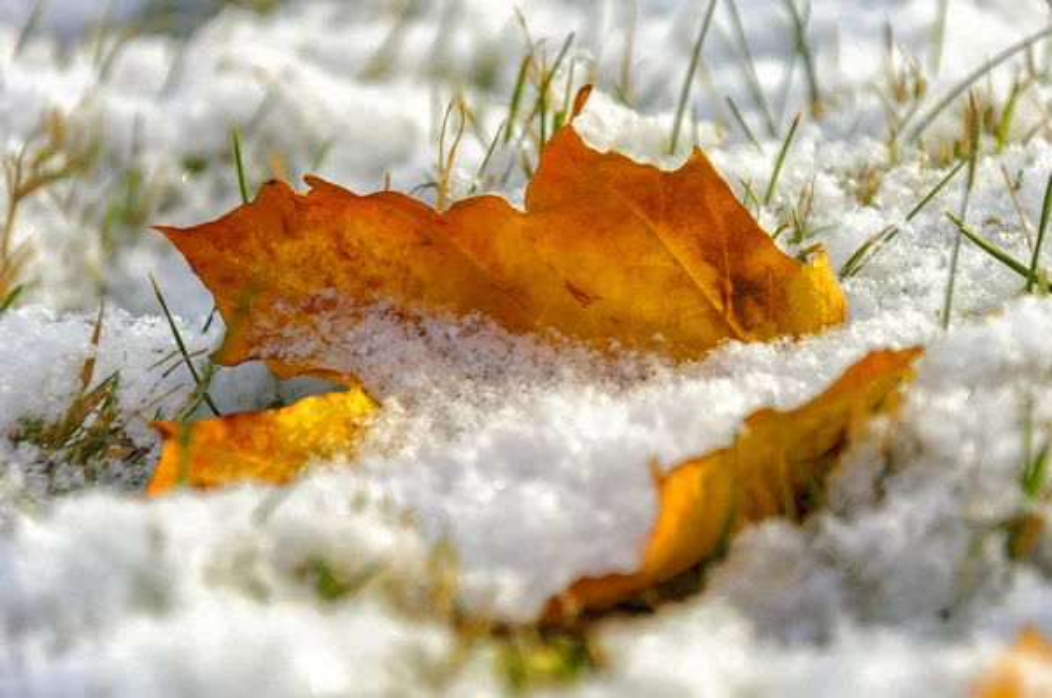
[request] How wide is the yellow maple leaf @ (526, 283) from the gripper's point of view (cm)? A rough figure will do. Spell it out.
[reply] ten centimetres
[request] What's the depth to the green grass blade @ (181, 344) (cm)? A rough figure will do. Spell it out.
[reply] twenty-three centimetres
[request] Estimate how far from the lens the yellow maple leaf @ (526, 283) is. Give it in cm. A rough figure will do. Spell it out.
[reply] twenty-three centimetres
